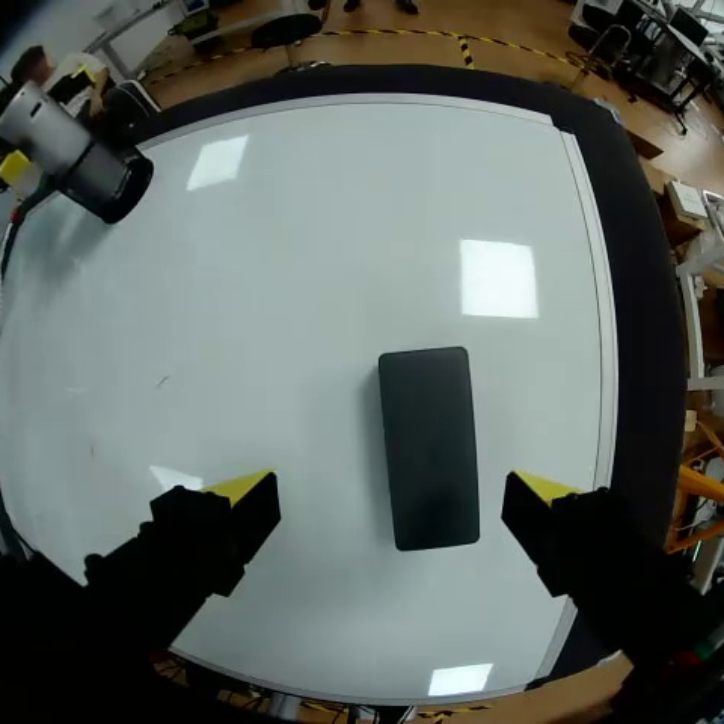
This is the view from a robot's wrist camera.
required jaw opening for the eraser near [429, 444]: 0.05 meters.
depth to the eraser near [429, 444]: 0.15 meters.
